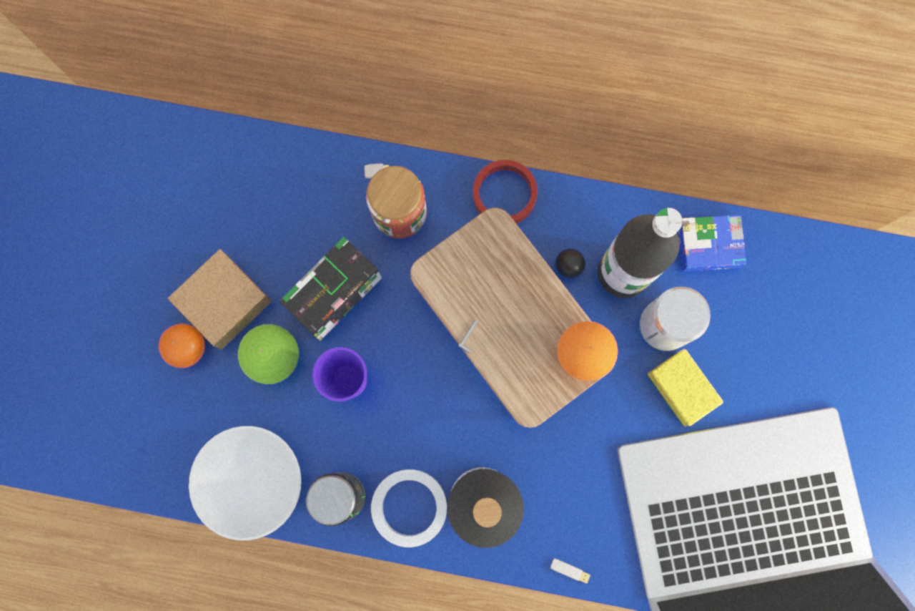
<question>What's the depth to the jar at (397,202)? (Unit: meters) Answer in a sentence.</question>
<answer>From the lens, the jar at (397,202) is about 1.25 m away.</answer>
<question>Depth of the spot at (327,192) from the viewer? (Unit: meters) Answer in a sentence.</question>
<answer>In this image, the depth of the spot at (327,192) is roughly 1.37 m.</answer>
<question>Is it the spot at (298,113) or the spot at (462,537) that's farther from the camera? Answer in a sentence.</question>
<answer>As for the spot at (298,113) and the spot at (462,537), the farther away is the spot at (298,113).</answer>
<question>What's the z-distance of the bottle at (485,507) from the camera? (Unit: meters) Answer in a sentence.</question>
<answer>By my estimate, the bottle at (485,507) is 1.00 m from the camera.</answer>
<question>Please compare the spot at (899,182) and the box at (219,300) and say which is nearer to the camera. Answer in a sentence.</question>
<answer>Of the two, the spot at (899,182) and the box at (219,300), the one nearest the camera is the box at (219,300).</answer>
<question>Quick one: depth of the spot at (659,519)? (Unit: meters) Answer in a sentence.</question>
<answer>The distance between the lens and the spot at (659,519) is 1.29 m.</answer>
